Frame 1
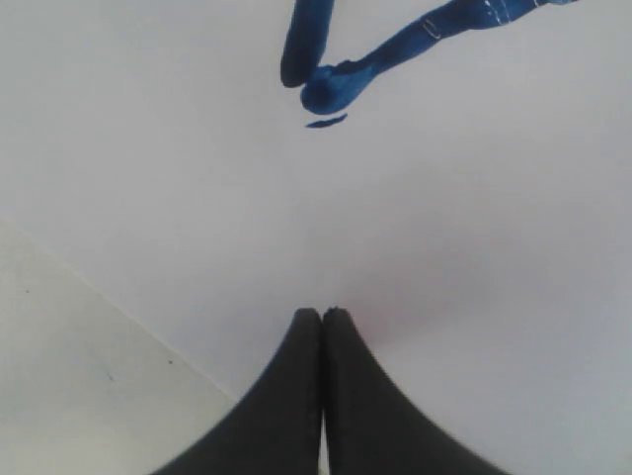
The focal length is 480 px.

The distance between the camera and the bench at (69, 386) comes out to 0.115 m.
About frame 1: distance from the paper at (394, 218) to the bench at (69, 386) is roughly 0.092 m
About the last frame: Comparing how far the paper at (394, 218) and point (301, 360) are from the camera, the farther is the paper at (394, 218).
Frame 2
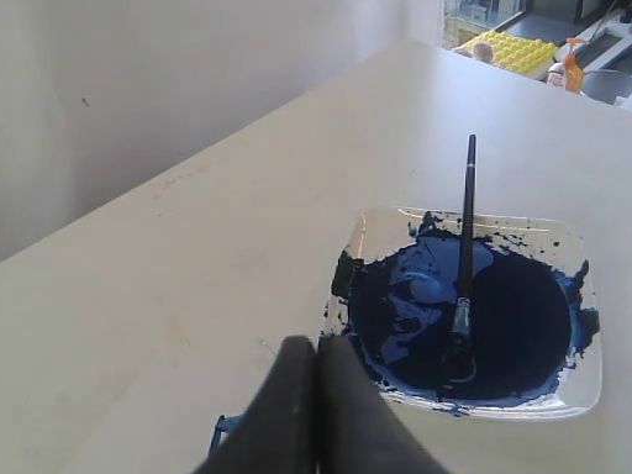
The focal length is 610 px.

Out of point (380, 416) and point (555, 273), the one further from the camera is point (555, 273).
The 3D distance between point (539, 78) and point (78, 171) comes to 1.685 m.
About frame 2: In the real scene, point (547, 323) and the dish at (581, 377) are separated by 0.061 m, point to point.
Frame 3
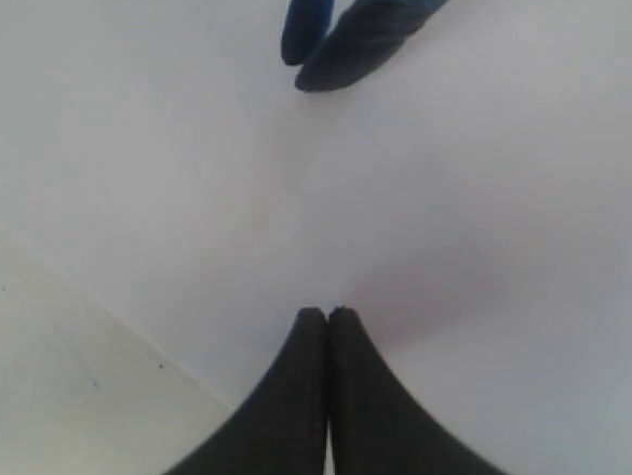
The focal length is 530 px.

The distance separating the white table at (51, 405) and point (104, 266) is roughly 0.031 m.
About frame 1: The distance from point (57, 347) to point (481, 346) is 0.114 m.
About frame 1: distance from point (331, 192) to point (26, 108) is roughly 0.075 m
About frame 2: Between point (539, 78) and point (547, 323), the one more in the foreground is point (547, 323).
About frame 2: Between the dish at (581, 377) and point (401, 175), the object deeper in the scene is point (401, 175).
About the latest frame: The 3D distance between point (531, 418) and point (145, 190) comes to 0.119 m.
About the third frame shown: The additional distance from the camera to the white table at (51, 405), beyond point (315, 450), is 0.050 m.
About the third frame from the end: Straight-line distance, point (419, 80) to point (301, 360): 0.087 m.
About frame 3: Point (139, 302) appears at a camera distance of 0.121 m.
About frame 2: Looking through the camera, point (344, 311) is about 0.577 m away.
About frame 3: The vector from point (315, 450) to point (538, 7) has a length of 0.132 m.
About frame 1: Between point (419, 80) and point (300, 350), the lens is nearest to point (300, 350).
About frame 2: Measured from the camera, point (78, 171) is 0.781 m away.
